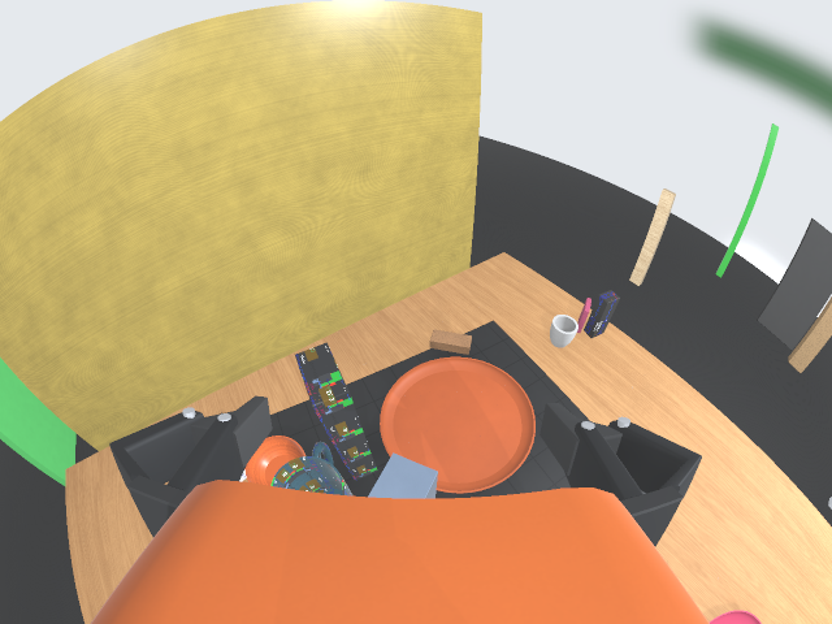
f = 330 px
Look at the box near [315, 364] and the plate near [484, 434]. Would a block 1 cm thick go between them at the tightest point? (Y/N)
Y
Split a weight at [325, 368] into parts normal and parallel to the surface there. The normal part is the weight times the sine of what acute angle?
~90°
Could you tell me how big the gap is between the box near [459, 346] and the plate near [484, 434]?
~2 cm
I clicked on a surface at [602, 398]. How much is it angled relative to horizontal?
~0°
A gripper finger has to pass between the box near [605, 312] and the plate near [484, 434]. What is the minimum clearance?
~20 cm
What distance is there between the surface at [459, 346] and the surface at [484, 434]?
~16 cm
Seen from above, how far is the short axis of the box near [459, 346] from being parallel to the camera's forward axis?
~15°
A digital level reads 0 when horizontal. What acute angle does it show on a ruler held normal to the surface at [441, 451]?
~90°
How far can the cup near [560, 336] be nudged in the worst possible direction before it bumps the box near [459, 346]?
~14 cm
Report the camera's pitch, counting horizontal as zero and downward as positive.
~43°
